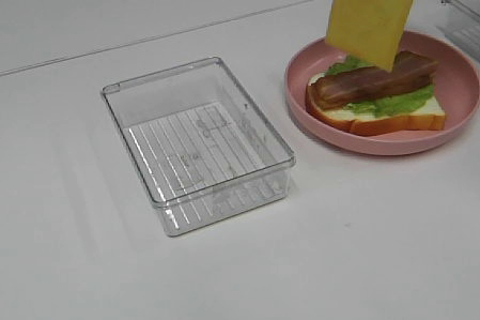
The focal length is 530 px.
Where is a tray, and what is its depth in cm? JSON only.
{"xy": [212, 161], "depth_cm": 53.7}
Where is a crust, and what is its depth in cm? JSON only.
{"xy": [404, 122], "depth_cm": 54.1}
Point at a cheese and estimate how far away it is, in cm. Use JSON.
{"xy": [365, 27], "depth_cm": 50.1}
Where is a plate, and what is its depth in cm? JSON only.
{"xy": [457, 77], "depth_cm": 58.4}
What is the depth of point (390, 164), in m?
0.53
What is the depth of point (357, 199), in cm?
49.7
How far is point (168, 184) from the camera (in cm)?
51.7
